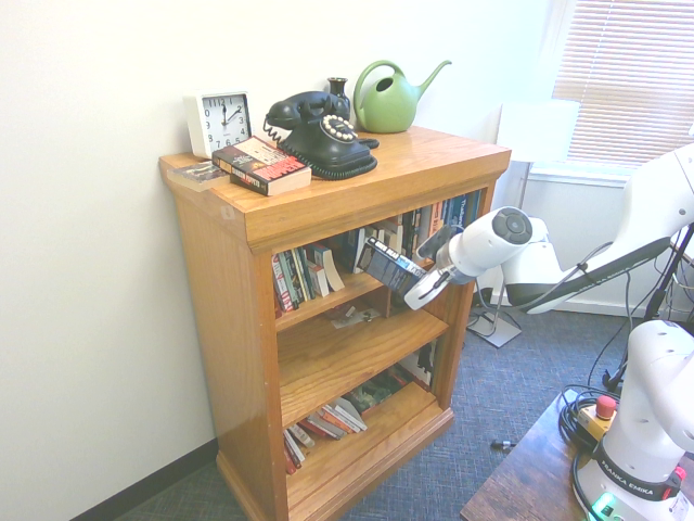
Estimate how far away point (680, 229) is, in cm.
55.4
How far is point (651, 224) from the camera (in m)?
0.571
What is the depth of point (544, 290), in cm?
68.3
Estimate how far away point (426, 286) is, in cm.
81.5
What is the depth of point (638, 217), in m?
0.583
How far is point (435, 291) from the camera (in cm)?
81.5
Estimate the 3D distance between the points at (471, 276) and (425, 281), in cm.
8.4
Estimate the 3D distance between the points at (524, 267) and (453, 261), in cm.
12.0
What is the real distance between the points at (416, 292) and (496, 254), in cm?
17.3
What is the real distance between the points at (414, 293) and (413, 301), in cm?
2.0
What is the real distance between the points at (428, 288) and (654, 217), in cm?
36.7
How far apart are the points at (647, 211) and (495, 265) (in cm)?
23.8
